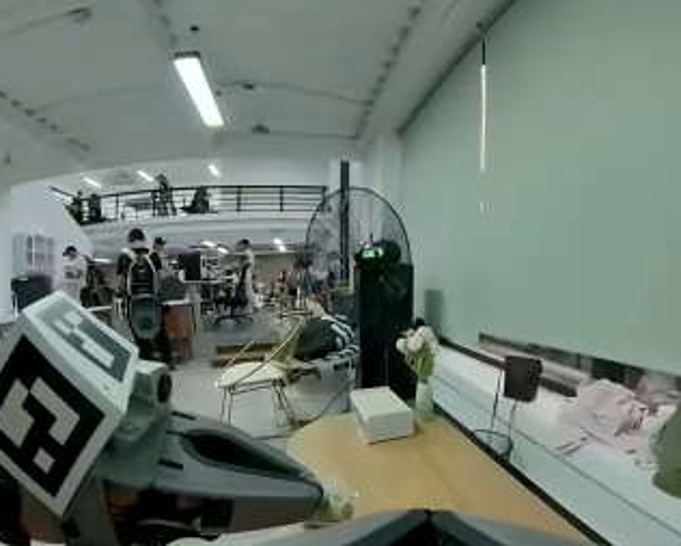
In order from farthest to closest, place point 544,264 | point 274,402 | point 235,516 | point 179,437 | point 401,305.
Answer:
point 274,402
point 401,305
point 544,264
point 179,437
point 235,516

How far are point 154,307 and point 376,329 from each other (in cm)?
235.8

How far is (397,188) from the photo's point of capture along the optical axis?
342.0 centimetres

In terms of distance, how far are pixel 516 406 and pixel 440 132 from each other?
2093 millimetres

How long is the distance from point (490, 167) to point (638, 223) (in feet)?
3.362

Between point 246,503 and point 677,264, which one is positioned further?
point 677,264

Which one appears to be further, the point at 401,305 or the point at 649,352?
the point at 401,305

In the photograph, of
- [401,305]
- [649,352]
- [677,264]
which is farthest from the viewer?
[401,305]

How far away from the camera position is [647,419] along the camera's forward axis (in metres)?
0.571

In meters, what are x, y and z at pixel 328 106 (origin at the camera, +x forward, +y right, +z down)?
(3.578, -0.186, -1.786)

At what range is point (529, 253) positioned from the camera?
1.389 meters

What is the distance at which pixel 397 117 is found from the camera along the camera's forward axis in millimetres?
3191

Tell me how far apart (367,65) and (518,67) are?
1.700 meters

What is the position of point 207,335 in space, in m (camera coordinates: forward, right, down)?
(4.711, -1.913, 0.824)

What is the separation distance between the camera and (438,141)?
8.090ft

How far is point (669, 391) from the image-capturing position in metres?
0.740

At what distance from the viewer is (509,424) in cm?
111.8

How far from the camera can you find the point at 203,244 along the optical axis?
18.699 ft

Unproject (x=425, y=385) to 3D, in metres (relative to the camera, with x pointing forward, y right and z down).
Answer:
(0.944, 0.255, 0.344)

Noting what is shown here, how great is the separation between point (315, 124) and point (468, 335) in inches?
124.35

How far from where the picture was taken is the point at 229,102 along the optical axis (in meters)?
3.434

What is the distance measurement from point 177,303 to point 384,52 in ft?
11.438

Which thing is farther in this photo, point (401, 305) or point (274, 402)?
point (274, 402)
